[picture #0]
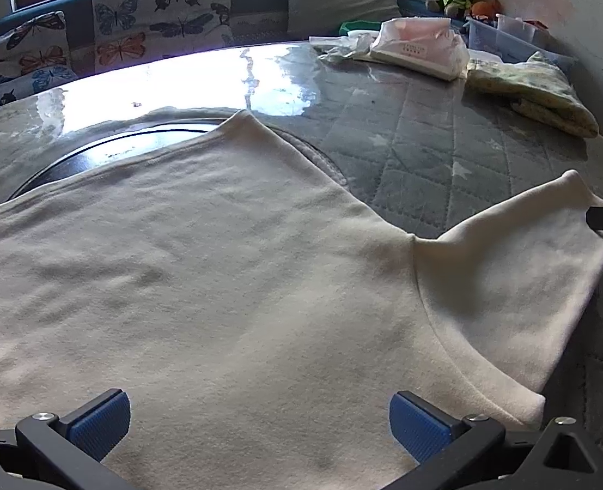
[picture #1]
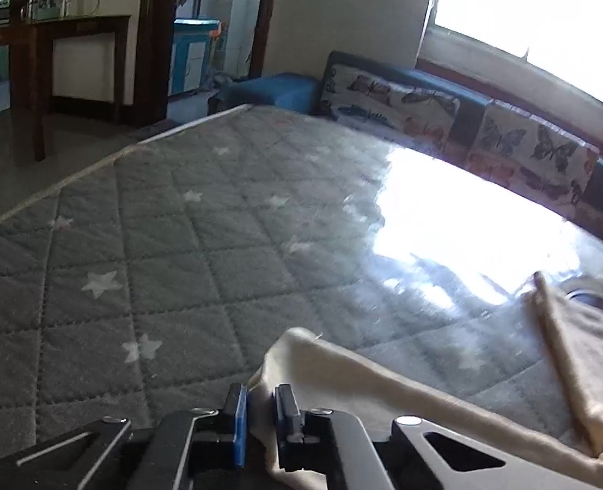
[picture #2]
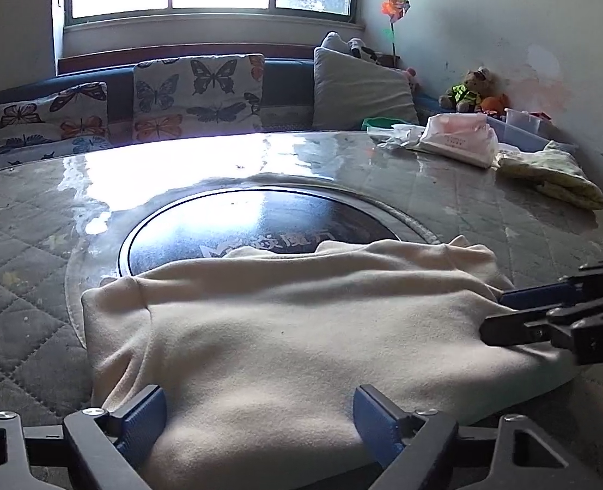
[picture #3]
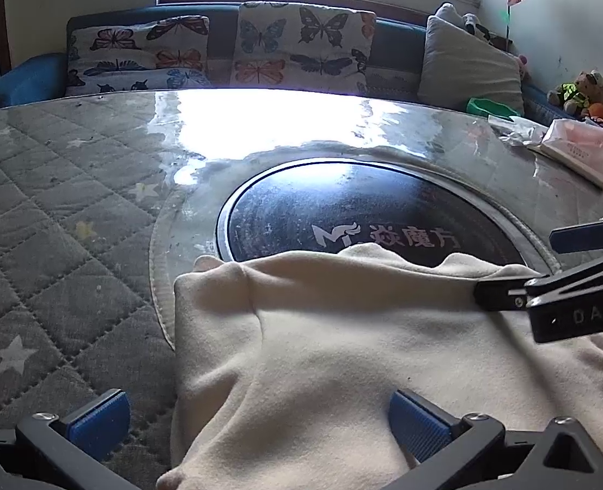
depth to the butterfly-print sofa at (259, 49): 160.3 centimetres.
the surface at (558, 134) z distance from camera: 51.5 centimetres.
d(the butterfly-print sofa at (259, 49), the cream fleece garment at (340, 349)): 170.7 centimetres.
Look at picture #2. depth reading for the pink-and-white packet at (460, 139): 60.5 centimetres.
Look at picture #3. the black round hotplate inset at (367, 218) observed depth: 30.2 centimetres.
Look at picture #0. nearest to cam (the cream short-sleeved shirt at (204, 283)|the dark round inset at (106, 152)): The cream short-sleeved shirt.
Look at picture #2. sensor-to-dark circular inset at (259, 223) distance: 35.9 centimetres.
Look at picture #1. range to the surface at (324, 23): 186.5 centimetres.
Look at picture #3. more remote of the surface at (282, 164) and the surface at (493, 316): The surface at (282, 164).
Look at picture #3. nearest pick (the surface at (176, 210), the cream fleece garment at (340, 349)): The cream fleece garment at (340, 349).
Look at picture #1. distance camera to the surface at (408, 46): 181.6 centimetres.
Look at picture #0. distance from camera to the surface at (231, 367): 17.0 centimetres.
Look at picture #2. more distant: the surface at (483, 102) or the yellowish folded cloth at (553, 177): The surface at (483, 102).
